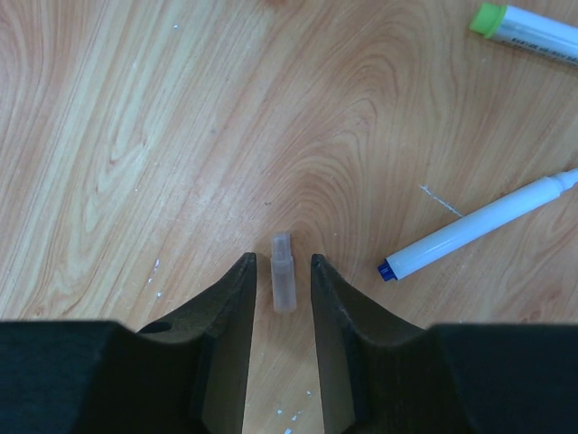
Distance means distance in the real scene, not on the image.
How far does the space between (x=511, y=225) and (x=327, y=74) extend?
9.4cm

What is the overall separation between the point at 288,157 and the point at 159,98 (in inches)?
2.36

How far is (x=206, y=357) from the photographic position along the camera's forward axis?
0.203 ft

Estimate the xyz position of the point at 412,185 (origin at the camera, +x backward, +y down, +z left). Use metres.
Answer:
(-0.140, -0.012, -0.050)

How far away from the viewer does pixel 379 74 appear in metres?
0.134

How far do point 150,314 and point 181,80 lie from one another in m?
0.108

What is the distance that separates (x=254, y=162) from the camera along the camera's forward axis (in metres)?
0.147

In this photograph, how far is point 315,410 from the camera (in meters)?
0.166

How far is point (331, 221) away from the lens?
0.147 m

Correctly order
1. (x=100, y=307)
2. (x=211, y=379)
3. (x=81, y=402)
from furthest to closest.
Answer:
(x=100, y=307) → (x=211, y=379) → (x=81, y=402)

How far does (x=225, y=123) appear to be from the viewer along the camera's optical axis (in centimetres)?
14.5

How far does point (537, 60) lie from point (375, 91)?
0.058 m

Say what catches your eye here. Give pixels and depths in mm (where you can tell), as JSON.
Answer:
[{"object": "green-ended pen", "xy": [533, 25], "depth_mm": 116}, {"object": "blue-ended pen", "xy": [479, 226], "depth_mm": 133}, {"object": "small clear pen cap", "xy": [284, 276]}]

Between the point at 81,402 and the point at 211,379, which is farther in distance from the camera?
the point at 211,379

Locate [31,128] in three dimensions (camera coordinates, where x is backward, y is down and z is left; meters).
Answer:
(-0.157, -0.039, 0.115)

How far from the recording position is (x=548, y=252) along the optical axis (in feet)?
0.454

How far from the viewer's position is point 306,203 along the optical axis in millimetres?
147

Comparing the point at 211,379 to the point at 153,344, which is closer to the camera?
the point at 153,344
